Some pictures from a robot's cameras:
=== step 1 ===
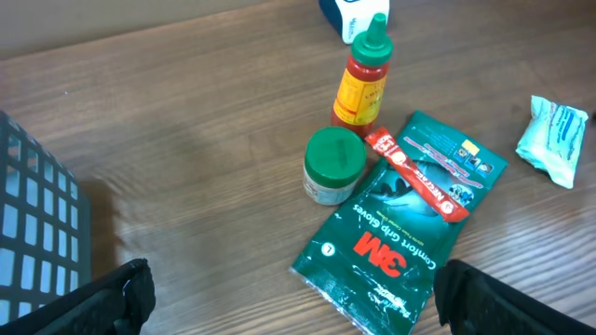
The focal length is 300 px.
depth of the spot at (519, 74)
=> 49.1 centimetres.
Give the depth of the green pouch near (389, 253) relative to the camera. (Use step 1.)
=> 34.6 centimetres.
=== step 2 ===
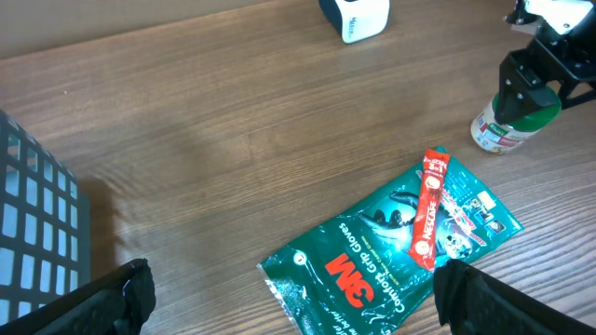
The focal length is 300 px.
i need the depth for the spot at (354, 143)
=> 42.9 centimetres.
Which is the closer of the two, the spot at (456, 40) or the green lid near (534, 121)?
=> The green lid near (534, 121).
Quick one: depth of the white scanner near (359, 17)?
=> 48.1 centimetres.
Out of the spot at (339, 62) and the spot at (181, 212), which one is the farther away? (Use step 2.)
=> The spot at (339, 62).
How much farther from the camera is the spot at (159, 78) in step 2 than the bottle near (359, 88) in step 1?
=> 14.6 centimetres.
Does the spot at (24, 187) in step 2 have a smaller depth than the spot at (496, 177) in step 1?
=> Yes.
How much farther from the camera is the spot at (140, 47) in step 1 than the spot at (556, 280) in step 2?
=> 17.1 centimetres.
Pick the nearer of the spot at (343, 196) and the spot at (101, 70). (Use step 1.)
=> The spot at (343, 196).
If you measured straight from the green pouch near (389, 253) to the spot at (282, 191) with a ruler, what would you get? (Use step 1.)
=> 15.1 centimetres.
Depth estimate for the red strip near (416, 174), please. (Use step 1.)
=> 38.7 centimetres.
